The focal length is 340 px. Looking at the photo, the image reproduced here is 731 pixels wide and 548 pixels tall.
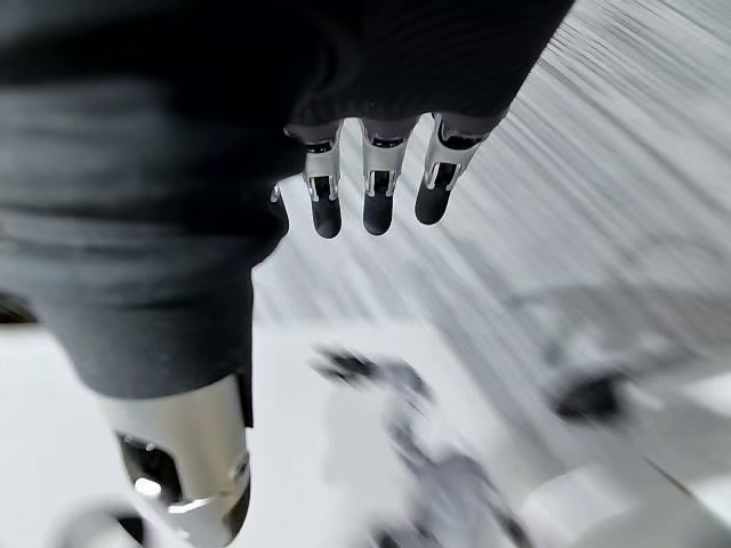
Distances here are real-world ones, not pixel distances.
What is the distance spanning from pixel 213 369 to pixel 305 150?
0.044m

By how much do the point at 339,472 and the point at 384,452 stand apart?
0.061 m

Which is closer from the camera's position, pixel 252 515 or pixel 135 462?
pixel 135 462

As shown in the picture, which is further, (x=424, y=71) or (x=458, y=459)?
(x=458, y=459)

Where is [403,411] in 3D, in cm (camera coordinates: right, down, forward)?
(5.1, 13.2, 37.1)

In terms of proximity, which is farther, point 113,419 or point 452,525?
point 452,525

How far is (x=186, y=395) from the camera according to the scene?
62 mm

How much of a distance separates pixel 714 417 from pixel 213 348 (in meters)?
0.571

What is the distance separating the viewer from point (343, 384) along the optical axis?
335 millimetres

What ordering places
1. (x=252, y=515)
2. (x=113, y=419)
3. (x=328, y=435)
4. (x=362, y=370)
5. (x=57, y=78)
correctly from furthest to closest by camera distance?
1. (x=362, y=370)
2. (x=328, y=435)
3. (x=252, y=515)
4. (x=113, y=419)
5. (x=57, y=78)

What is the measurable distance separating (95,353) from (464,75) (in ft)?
0.271

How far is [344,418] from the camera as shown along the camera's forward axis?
307mm

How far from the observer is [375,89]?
0.065 meters

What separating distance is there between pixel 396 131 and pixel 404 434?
0.312 m

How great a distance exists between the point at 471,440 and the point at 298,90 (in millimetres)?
462

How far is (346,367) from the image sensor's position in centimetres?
35.6

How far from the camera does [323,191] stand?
15.5 cm

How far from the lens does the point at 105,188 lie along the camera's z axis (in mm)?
45

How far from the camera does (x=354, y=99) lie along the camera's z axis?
0.220 feet

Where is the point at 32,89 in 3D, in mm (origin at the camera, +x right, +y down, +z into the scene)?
(-37, -23, 37)

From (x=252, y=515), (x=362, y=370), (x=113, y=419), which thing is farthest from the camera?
(x=362, y=370)

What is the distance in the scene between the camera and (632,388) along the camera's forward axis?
1.446 ft

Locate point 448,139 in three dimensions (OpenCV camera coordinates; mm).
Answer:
(32, -52, 118)
